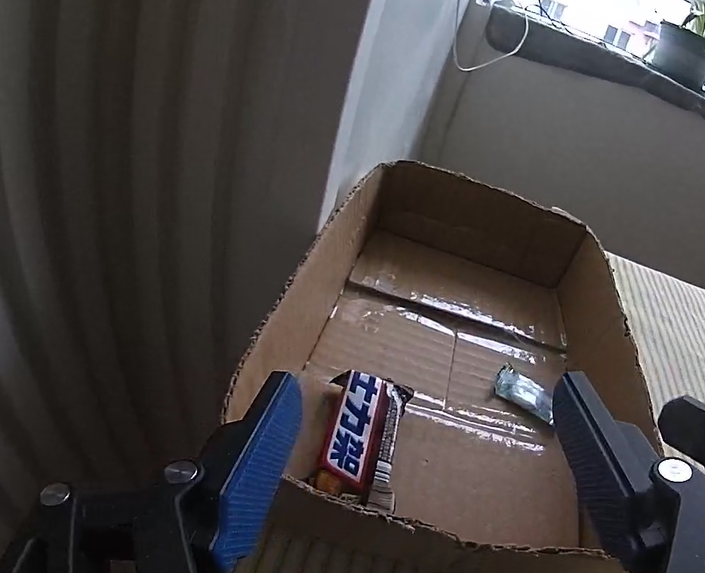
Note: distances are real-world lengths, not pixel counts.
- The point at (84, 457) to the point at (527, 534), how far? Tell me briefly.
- Estimated: 320 millimetres.
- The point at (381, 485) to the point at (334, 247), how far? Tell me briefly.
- Estimated: 131 millimetres.
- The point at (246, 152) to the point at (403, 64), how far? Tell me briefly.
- Estimated: 194 millimetres.
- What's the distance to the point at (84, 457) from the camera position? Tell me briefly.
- About 308 millimetres.
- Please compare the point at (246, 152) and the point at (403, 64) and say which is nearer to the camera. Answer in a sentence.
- The point at (246, 152) is closer to the camera.
